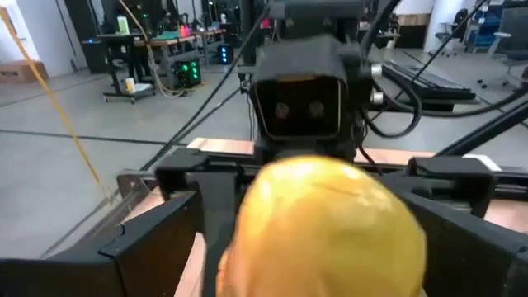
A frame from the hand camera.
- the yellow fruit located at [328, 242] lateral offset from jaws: right: 0.4cm
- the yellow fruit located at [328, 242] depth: 6.1cm
